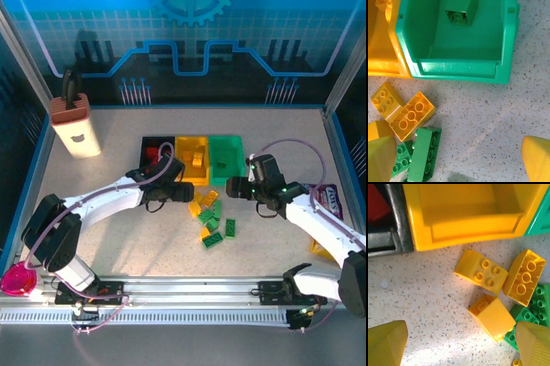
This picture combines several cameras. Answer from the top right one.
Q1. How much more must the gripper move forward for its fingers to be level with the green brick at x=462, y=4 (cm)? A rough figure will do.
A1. 16

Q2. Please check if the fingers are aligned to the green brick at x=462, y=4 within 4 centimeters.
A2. No

